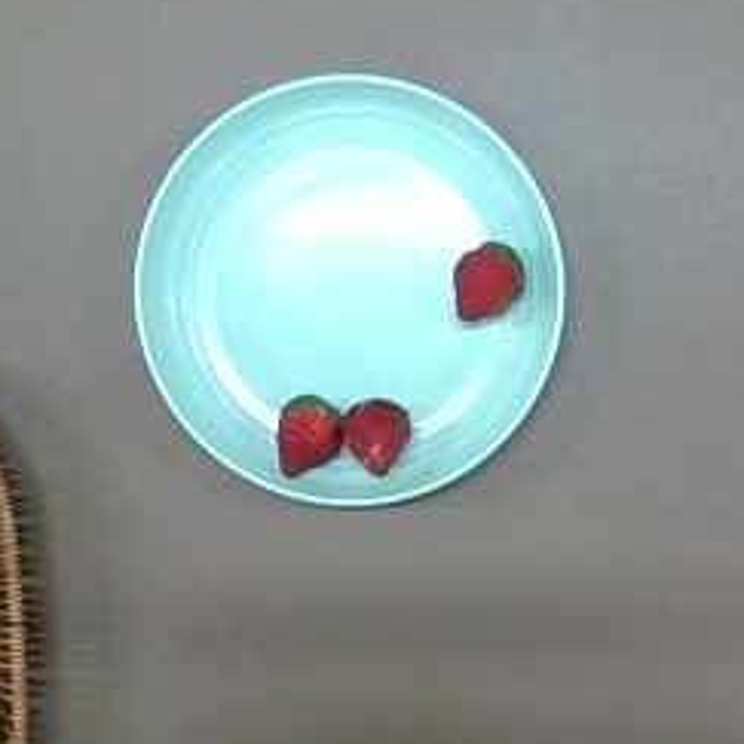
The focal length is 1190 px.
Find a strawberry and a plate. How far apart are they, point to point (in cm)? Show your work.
Strawberry: at (485, 270), depth ≈ 53.4 cm
Plate: at (310, 228), depth ≈ 56.1 cm
Difference in the image plane ≈ 8.5 cm
Depth difference = 56.1 - 53.4 = 2.7 cm
Distance = sqrt(difference in the image plane^2 + depth difference^2) = sqrt(8.5^2 + 2.7^2) = 8.9 cm
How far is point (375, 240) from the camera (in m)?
0.56
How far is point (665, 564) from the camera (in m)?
0.57
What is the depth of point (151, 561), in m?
0.58
